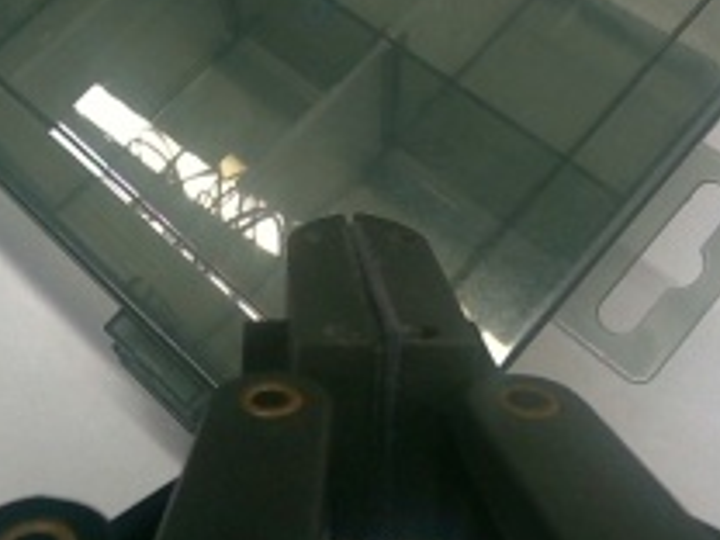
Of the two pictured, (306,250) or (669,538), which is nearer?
(669,538)

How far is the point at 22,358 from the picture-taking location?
0.531 feet

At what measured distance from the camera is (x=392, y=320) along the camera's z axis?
83 mm

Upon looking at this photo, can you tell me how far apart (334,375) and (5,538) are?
0.035 m

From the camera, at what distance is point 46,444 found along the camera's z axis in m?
0.156

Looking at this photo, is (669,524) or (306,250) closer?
(669,524)

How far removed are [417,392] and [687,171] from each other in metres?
0.120

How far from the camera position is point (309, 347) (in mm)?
79

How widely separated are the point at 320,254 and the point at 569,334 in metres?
0.076

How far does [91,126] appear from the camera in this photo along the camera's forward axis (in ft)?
0.581

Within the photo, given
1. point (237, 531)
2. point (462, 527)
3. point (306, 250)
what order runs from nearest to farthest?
1. point (237, 531)
2. point (462, 527)
3. point (306, 250)

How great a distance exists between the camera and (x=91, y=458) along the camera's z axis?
0.508 ft

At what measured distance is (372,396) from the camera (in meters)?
0.080

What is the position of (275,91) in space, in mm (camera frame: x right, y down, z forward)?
(-22, -45, 187)

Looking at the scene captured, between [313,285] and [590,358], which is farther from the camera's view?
[590,358]

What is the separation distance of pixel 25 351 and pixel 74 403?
0.056ft

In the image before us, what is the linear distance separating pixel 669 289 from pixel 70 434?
0.426 ft

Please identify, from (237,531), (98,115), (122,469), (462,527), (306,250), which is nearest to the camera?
(237,531)

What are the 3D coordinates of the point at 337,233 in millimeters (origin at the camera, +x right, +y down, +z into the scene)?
(-4, -6, 118)

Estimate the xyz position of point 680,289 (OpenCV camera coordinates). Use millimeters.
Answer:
(66, 4, 164)

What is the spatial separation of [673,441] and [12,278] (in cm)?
14.5

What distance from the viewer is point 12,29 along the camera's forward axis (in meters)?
0.189

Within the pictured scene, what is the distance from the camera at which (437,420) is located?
0.080 meters
